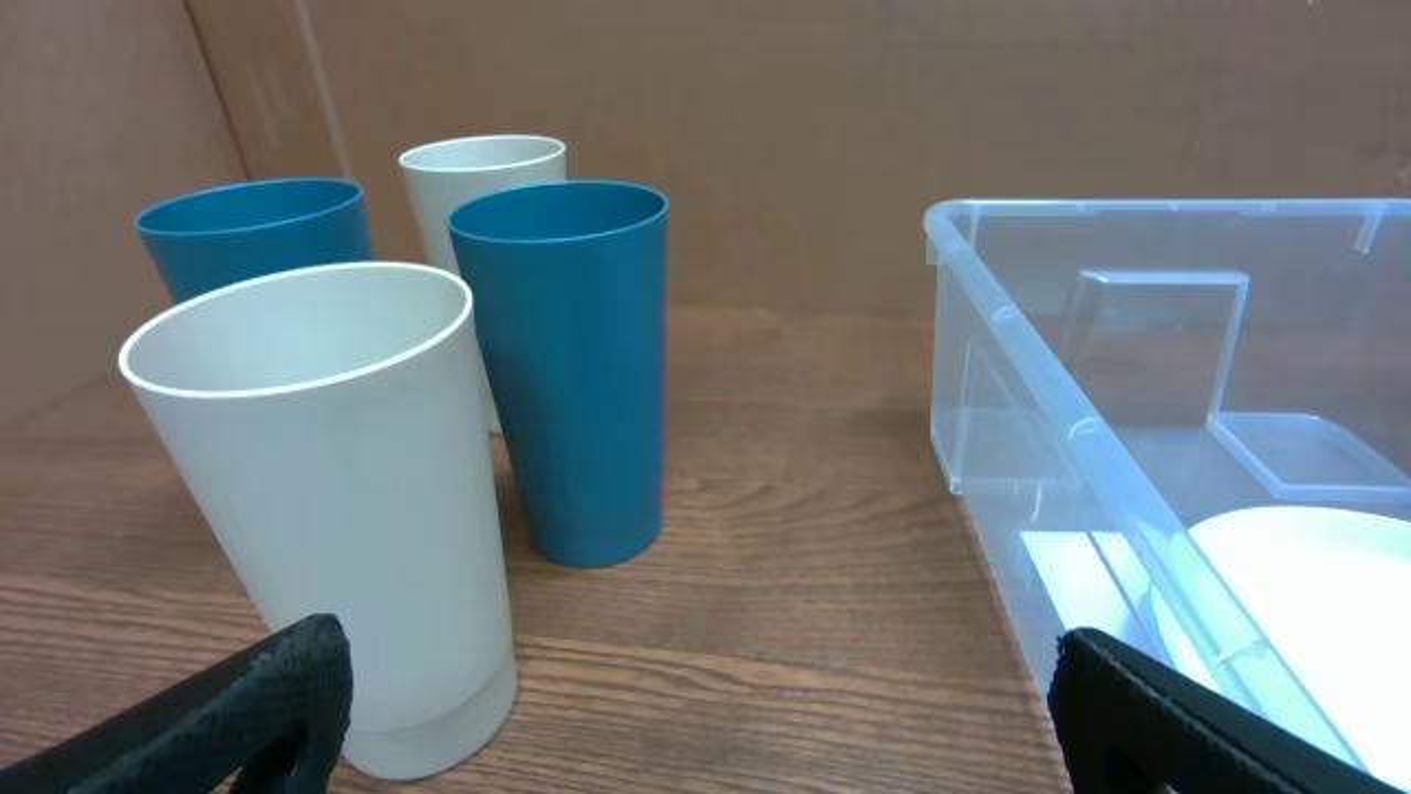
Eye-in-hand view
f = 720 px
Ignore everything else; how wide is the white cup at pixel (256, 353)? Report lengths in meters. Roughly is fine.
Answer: 0.08
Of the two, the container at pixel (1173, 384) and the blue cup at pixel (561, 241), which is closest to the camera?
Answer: blue cup
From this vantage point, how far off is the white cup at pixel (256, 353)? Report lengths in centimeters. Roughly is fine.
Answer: 23
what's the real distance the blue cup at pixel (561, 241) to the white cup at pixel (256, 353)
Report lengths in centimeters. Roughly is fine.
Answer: 11
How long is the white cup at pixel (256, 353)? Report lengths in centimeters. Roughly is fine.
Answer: 17
